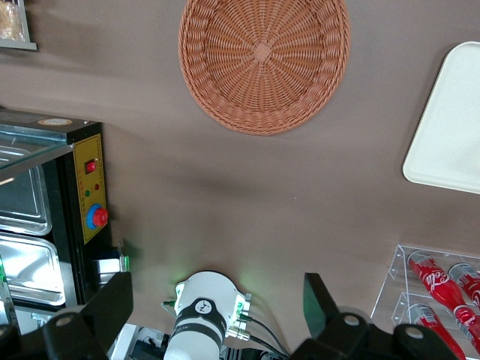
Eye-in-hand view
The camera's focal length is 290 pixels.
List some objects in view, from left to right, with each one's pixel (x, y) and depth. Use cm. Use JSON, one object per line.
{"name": "silver metal tray", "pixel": [24, 205], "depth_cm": 63.3}
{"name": "silver metal tray", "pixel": [31, 266], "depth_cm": 69.1}
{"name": "black toaster oven", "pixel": [54, 224], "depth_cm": 60.4}
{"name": "round wicker basket", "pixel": [255, 67], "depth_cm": 55.0}
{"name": "clear plastic bin", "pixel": [401, 289], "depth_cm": 71.5}
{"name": "red soda bottle", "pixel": [437, 282], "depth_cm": 58.1}
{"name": "white plastic tray", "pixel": [444, 151], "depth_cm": 57.5}

